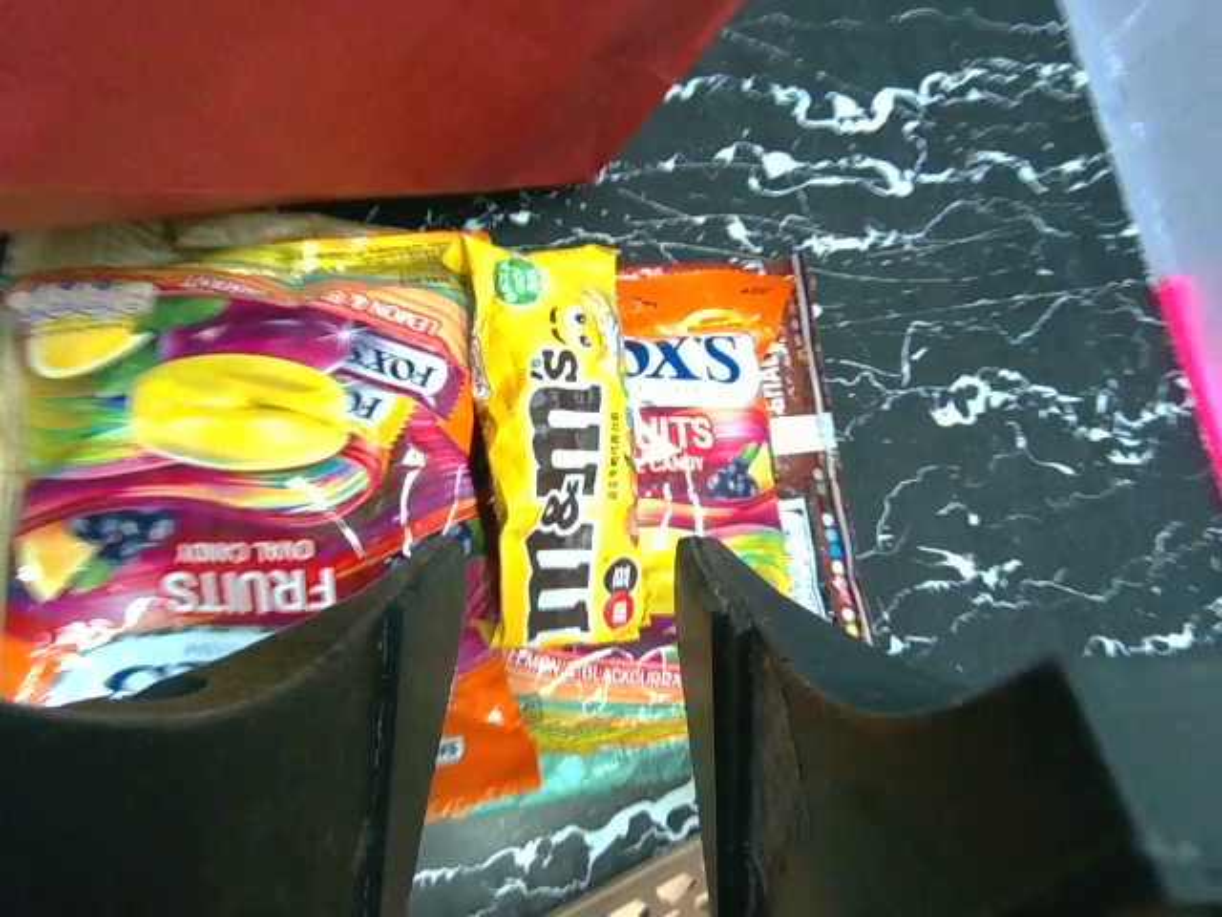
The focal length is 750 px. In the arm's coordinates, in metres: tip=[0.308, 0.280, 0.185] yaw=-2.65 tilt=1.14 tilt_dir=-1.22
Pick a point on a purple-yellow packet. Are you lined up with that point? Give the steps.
Purple-yellow packet: at (220, 480)
Where the gripper would land if lowered straight down: (513, 576)
Offset right in the picture ≈ -0.074 m
Offset up in the picture ≈ 0.023 m
Picture right, in the arm's axes = (cos(yaw), sin(yaw)) = (cos(-2.65), sin(-2.65)) = (-0.882, -0.472)
Picture up, in the arm's axes = (-sin(yaw), cos(yaw)) = (0.472, -0.882)
Move = offset right × picture right + offset up × picture up = -0.074 × (-0.882, -0.472) + 0.023 × (0.472, -0.882) = (0.076, 0.015) m
Goal = tip + move = (0.308, 0.280) + (0.076, 0.015) = (0.384, 0.295) m
Distance to move = √(0.076² + 0.015²) = 0.077 m
Lined up (within 0.02 m)? 0.077 ≥ 0.02, so no
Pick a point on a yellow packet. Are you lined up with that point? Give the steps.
Yellow packet: at (558, 480)
Where the gripper would land if lowered straight down: (513, 576)
Offset right in the picture ≈ 0.012 m
Offset up in the picture ≈ 0.027 m
Picture right, in the arm's axes = (cos(yaw), sin(yaw)) = (cos(-2.65), sin(-2.65)) = (-0.882, -0.472)
Picture up, in the arm's axes = (-sin(yaw), cos(yaw)) = (0.472, -0.882)
Move = offset right × picture right + offset up × picture up = 0.012 × (-0.882, -0.472) + 0.027 × (0.472, -0.882) = (0.002, -0.029) m
Goal = tip + move = (0.308, 0.280) + (0.002, -0.029) = (0.310, 0.251) m
Distance to move = √(0.002² + (-0.029)²) = 0.029 m
Lined up (within 0.02 m)? 0.029 ≥ 0.02, so no
